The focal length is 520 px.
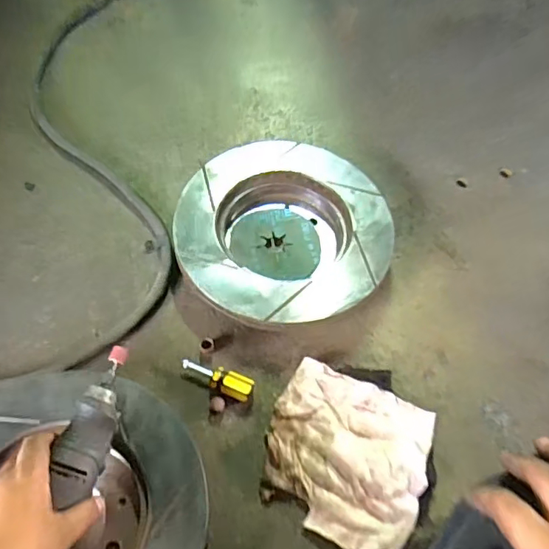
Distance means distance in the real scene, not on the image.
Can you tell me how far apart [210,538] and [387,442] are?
0.630 feet

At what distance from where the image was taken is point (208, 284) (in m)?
0.560

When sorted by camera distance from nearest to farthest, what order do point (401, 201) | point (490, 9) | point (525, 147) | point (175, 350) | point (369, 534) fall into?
point (369, 534), point (175, 350), point (401, 201), point (525, 147), point (490, 9)

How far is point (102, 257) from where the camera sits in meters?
0.628

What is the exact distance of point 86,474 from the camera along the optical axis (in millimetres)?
420

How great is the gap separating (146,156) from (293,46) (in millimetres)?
321

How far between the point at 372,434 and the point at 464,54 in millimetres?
666

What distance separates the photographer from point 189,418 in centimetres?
53.3

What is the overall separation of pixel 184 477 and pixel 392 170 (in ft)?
1.559

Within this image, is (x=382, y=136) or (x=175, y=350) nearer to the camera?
(x=175, y=350)

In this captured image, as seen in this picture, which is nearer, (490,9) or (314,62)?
(314,62)

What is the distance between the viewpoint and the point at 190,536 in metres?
0.441

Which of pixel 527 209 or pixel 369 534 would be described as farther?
pixel 527 209

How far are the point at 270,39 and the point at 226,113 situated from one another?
0.604 ft

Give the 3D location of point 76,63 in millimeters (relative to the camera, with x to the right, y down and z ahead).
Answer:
(-301, -321, 793)

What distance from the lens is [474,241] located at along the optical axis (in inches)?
26.37

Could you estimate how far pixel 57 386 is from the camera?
50.7 centimetres

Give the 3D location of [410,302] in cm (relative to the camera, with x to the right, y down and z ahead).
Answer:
(16.1, 3.3, 61.7)

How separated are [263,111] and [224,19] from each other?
226 millimetres

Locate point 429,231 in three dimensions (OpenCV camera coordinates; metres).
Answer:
(0.201, -0.056, 0.677)

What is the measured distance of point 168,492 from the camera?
456 mm

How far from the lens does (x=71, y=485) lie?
1.353ft

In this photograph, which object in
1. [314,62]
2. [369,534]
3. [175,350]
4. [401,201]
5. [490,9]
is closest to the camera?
[369,534]
